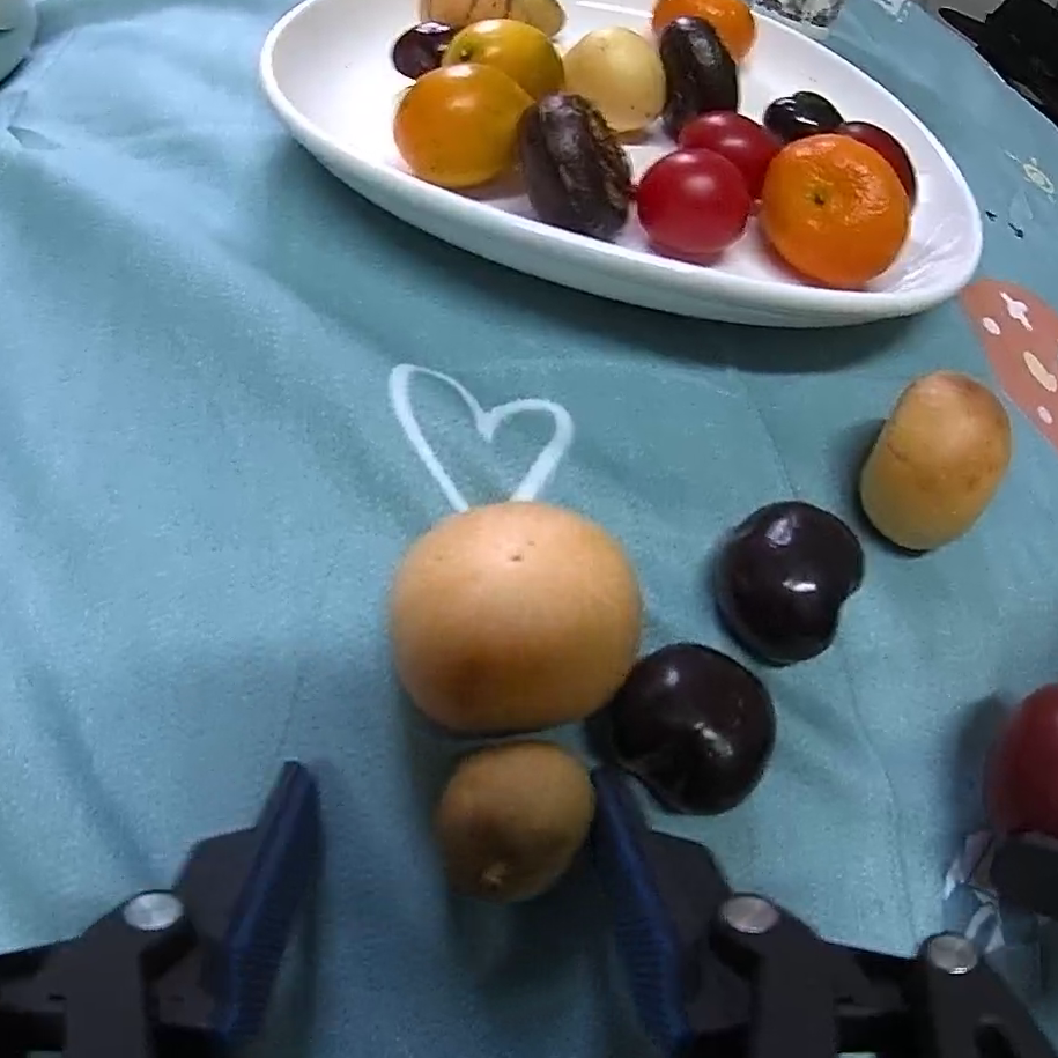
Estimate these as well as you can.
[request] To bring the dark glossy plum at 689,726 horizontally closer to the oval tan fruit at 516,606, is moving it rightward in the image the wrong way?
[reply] Yes.
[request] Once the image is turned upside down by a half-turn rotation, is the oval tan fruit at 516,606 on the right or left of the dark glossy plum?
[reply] Right.
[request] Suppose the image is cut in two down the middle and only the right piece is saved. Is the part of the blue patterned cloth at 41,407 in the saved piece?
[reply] No.
